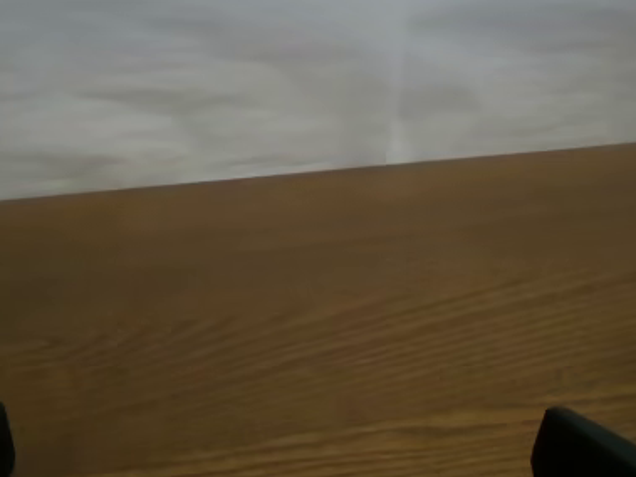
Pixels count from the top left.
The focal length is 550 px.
estimated depth of the point at (376, 165) (cm): 68.6
estimated depth of the point at (480, 128) (cm): 69.5
estimated depth of the point at (353, 148) (cm): 66.6
estimated depth of the point at (203, 474) (cm): 28.9
estimated depth of the point at (346, 101) (cm): 63.5
